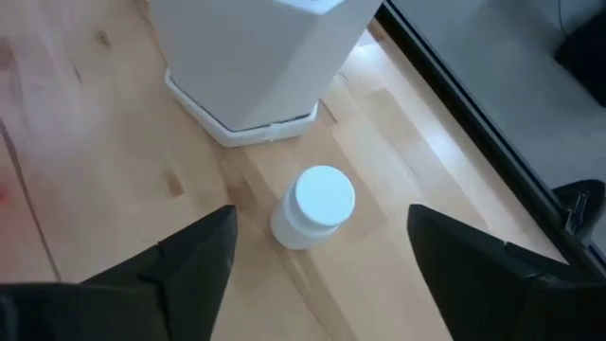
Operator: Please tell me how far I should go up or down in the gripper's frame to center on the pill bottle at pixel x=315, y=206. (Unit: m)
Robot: 0.02 m down
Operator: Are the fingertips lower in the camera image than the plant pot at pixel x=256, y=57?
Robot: yep
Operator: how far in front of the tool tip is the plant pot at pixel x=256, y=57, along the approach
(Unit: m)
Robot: ~0.07 m
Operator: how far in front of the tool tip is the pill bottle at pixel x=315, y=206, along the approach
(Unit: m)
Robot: ~0.06 m
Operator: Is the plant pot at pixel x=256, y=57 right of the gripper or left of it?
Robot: left
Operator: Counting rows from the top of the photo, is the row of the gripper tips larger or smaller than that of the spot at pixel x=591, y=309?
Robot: smaller
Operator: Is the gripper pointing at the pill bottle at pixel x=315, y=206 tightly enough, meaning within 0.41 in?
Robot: nope
